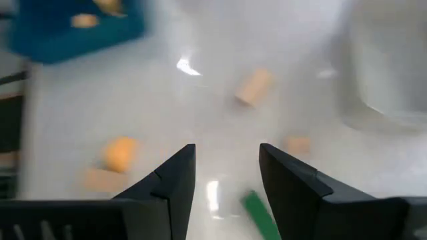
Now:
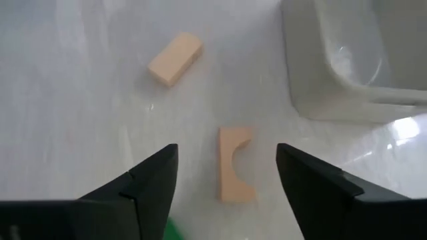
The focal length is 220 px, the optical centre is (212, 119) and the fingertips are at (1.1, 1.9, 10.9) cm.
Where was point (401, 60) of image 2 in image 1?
out of view
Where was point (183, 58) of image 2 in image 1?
[259, 87]
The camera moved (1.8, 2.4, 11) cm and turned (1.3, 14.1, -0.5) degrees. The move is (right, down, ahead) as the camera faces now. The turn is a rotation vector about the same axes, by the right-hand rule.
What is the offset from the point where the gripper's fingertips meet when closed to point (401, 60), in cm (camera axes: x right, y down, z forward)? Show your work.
In image 1: out of view, so can't triangulate
Depth ~ 23.3 cm
Right of the camera ~ 20.4 cm
Down from the camera ~ -6.4 cm
From the fingertips = (right, down, depth) - fingertips = (20.4, -6.4, 23.3) - (1.1, 1.9, 10.9) = (19.3, -8.3, 12.4) cm
If I closed now, would that point be between the fingertips? no
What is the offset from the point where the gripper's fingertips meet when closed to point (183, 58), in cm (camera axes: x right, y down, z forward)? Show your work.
In image 1: (259, 87)
Lens distortion: small
Without the rotation = (259, 87) rotated by (-1.3, -14.1, 0.5) degrees = (204, 93)
Parallax in y = 93 - 58 = 35 px
Pixels from centre = 93 - 119 = -26 px
Depth = (focal length * move down - pixels from centre * move ahead) / parallax = (220 * 2.4 - (-26) * 11) / 35 = (528 - (-286)) / 35 = 814 / 35 = 23.3 cm
Right of the camera = (x - centre x) * depth / focal length = (183 - 212) * 23.3 / 220 = -3.1 cm
Down from the camera = (y - centre y) * depth / focal length = (58 - 119) * 23.3 / 220 = -6.5 cm
From the fingertips = (right, down, depth) - fingertips = (-3.1, -6.5, 23.3) - (1.1, 1.9, 10.9) = (-4.2, -8.4, 12.4) cm
If I closed now, would that point be between the fingertips? no
